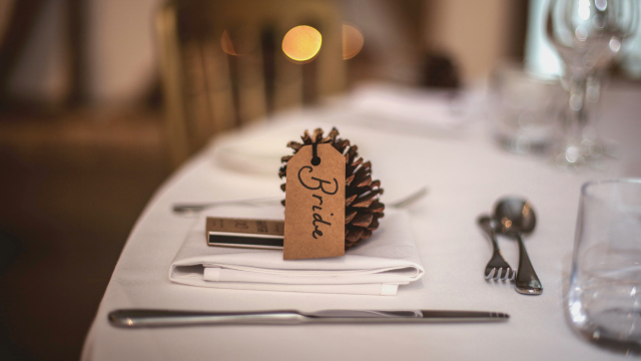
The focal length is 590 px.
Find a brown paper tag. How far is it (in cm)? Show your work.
Pixel: (314, 205)
Opposite edges: (310, 257), (318, 144)
Apparent size = √((318 − 310)² + (257 − 144)²) = 113 px
True size ≈ 7.1 cm
Distance from the camera = focal length × true size / apparent size = 590 × 7.1 / 113 = 37.1 cm
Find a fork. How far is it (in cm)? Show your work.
Pixel: (497, 258)
Opposite edges: (484, 216), (504, 280)
Apparent size = √((504 − 484)² + (280 − 216)²) = 67 px
True size ≈ 4.5 cm
Distance from the camera = focal length × true size / apparent size = 590 × 4.5 / 67 = 39.6 cm
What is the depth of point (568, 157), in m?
0.64
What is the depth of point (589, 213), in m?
0.33
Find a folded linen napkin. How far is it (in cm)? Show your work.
Pixel: (301, 275)
Opposite edges: (173, 261), (420, 261)
Apparent size = 420 − 173 = 247 px
True size ≈ 15.4 cm
Distance from the camera = focal length × true size / apparent size = 590 × 15.4 / 247 = 36.8 cm
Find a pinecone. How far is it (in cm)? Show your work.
Pixel: (355, 187)
Opposite edges: (314, 130), (375, 229)
Apparent size = √((375 − 314)² + (229 − 130)²) = 116 px
True size ≈ 7.5 cm
Distance from the camera = focal length × true size / apparent size = 590 × 7.5 / 116 = 38.1 cm
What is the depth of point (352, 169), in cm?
38.3
